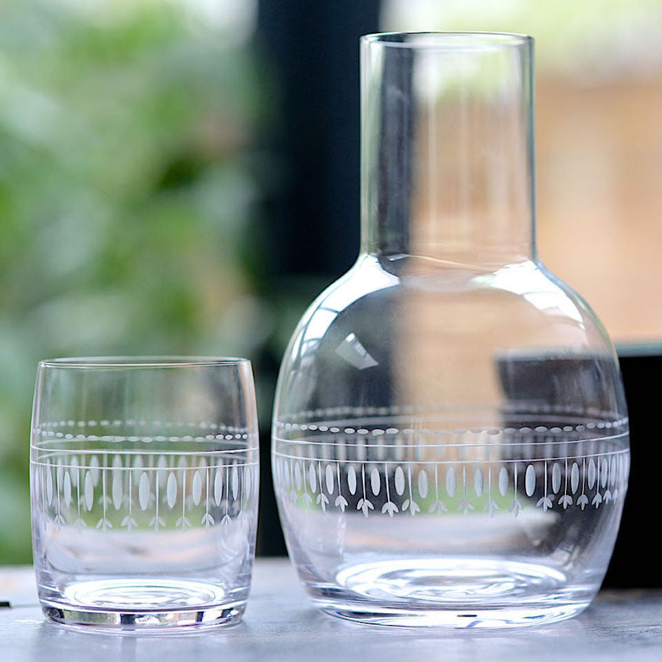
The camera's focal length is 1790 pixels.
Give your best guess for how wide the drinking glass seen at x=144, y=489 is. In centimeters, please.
7.2 centimeters
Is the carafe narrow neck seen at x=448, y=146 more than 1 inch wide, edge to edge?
Yes
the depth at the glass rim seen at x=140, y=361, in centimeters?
61.5 centimeters
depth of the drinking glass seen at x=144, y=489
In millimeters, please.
564 millimeters
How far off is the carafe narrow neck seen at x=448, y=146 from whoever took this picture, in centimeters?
61.1 centimeters
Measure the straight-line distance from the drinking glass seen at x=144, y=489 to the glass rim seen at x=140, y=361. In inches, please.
2.6 inches
